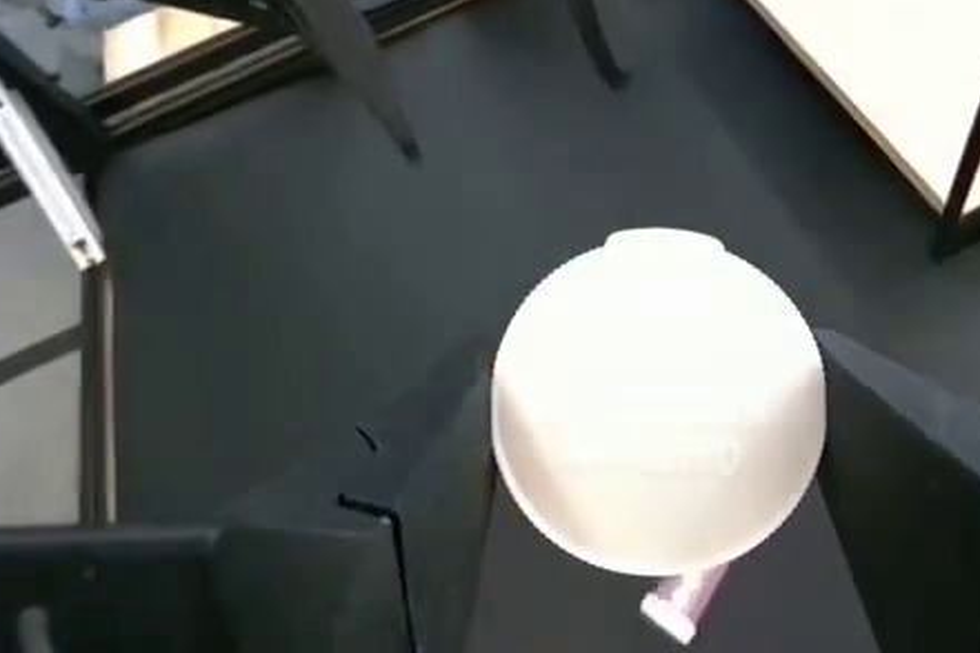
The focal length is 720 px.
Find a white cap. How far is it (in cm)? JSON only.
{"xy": [656, 378], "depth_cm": 8.8}
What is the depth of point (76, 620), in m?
0.04
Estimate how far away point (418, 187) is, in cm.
52.3
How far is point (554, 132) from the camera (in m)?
0.53
